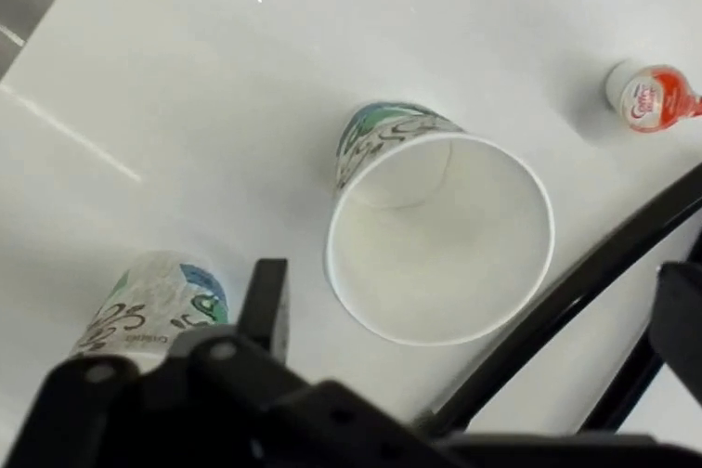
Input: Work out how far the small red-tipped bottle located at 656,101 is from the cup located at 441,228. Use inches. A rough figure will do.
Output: 5 inches
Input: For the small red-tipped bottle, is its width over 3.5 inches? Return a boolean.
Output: false
